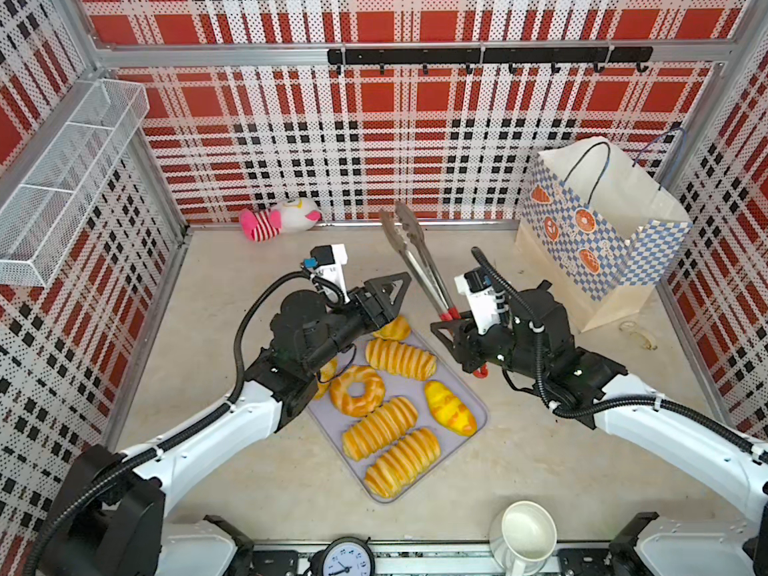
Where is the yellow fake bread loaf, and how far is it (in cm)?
(448, 408), 89.2 cm
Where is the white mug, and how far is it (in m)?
(524, 534), 0.789 m
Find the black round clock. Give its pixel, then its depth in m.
(343, 574), 0.729 m
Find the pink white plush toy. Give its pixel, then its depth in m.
(289, 215), 1.160 m
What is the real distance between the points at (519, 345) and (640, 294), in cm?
50.9
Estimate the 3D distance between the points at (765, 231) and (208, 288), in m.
1.121
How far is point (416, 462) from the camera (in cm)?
82.7
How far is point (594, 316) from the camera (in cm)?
100.7
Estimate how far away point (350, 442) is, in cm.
84.9
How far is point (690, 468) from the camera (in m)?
0.493
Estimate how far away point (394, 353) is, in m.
0.956
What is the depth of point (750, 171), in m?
0.904
